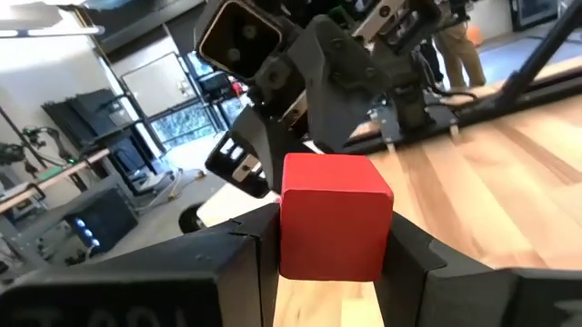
[request] Range to pixel (x=203, y=31)?
[reply] Estimated at 0.6 feet.
[request] What is the distance between pixel (x=185, y=185) and pixel (x=35, y=122), measured point to point?
[reply] About 6.1 feet apart.
[request] Could you check which is nearer to the camera, pixel (x=185, y=185) or pixel (x=529, y=250)?
[reply] Pixel (x=529, y=250) sits closer.
[request] In this picture, how far from the camera is pixel (x=152, y=34)?
[reply] I'd say 13.9 feet.
